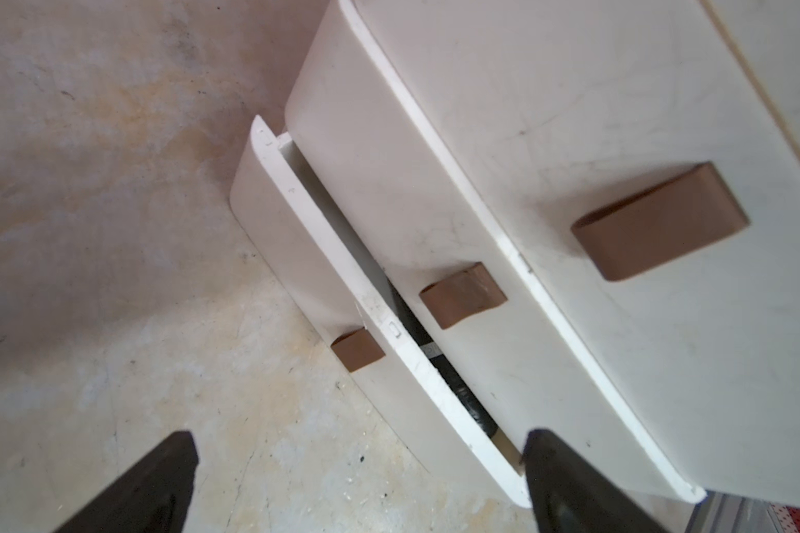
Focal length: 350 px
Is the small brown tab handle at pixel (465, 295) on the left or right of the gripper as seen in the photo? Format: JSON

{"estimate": "right"}

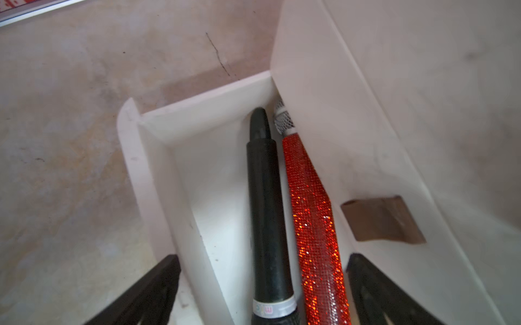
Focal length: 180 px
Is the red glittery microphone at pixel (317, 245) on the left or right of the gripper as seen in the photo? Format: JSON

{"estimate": "right"}

